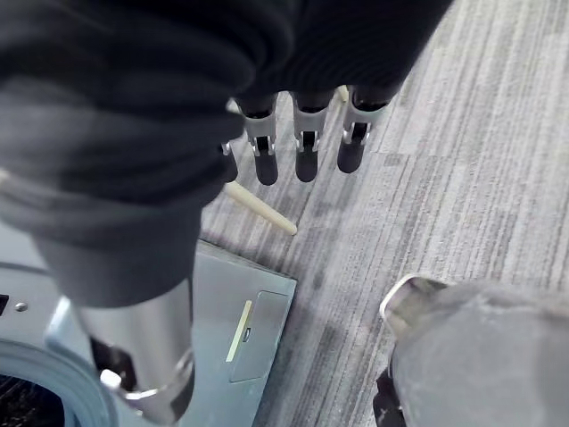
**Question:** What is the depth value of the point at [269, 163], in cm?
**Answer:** 16.9

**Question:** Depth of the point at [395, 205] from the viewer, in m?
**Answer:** 0.508

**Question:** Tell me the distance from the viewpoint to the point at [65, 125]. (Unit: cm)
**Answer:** 4.4

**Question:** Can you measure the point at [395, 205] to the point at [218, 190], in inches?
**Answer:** 19.3

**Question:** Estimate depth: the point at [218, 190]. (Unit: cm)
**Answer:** 6.7

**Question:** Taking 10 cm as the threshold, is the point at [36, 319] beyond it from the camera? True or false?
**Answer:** true

